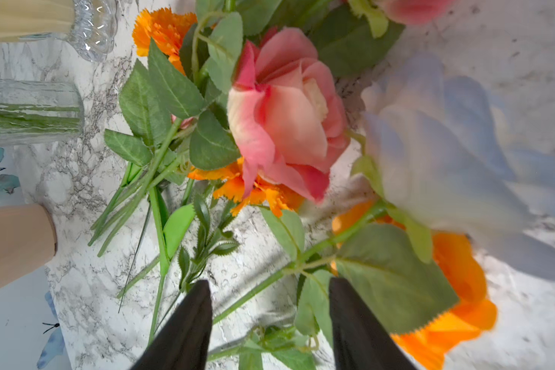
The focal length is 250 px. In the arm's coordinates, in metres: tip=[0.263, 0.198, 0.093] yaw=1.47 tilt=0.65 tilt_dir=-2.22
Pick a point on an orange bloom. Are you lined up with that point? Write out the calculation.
Orange bloom: pixel (461, 280)
Going straight down, the gripper lands at: (338, 217)
Gap right in the image ≈ 0.063 m
Gap up in the image ≈ -0.003 m
Image right, in the arm's axes = (cos(yaw), sin(yaw)) = (cos(1.47), sin(1.47)) = (0.101, 0.995)
Image up, in the arm's axes = (-sin(yaw), cos(yaw)) = (-0.995, 0.101)
Move = gap right * image right + gap up * image up = 0.063 * (0.101, 0.995) + (-0.003) * (-0.995, 0.101) = (0.009, 0.062) m
Goal = tip + move = (0.263, 0.198) + (0.009, 0.062) = (0.272, 0.260) m
Length of the move = sqrt(0.009^2 + 0.062^2) = 0.063 m
Lined up (within 0.02 m)? 0.063 >= 0.02, so no
